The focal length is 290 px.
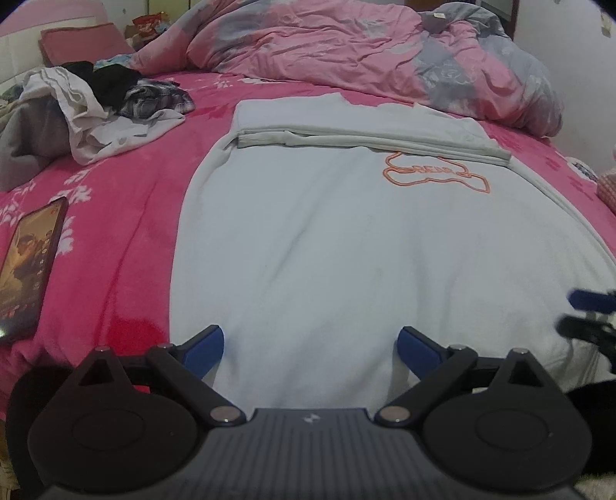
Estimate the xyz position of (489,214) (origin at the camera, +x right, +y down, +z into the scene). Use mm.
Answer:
(179, -49, 243)

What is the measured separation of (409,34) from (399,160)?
73.3 cm

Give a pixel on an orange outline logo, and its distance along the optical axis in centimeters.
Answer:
[435, 175], 28.8 centimeters

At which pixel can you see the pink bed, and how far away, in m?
(127,215), 0.204 m

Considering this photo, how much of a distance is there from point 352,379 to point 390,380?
2.1cm

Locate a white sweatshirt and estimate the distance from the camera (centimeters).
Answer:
(346, 238), 20.1 centimeters

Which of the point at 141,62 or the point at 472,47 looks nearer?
the point at 472,47

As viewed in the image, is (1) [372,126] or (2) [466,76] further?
(2) [466,76]

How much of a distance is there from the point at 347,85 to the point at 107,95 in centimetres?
51.6

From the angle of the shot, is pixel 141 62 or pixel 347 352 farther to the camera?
pixel 141 62

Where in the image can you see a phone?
(32, 265)

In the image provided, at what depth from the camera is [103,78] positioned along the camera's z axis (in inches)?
12.70

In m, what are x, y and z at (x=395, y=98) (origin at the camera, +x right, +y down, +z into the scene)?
(0.199, -0.383, 0.568)

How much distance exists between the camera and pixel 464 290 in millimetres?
173

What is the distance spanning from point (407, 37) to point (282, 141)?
74.1 centimetres

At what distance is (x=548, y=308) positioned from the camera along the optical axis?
164 mm

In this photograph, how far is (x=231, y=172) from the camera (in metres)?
0.257

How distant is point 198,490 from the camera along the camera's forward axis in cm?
3.6

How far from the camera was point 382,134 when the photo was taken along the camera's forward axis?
331mm

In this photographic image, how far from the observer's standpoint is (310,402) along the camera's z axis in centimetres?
12.6

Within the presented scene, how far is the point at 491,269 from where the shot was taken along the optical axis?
18.9 cm
